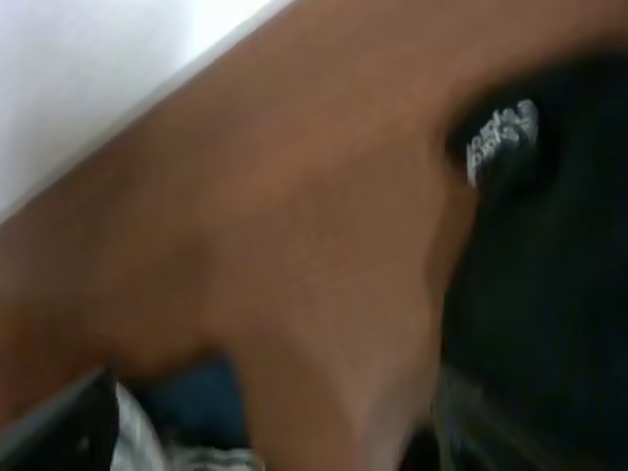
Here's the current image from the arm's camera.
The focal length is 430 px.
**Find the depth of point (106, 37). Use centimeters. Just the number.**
32.5

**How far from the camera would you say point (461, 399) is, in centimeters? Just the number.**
8.4

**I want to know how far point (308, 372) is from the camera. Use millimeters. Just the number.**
330

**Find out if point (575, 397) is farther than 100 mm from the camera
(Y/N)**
Y.

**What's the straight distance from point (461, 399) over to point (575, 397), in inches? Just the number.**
8.4

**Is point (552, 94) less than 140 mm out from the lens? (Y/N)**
N.

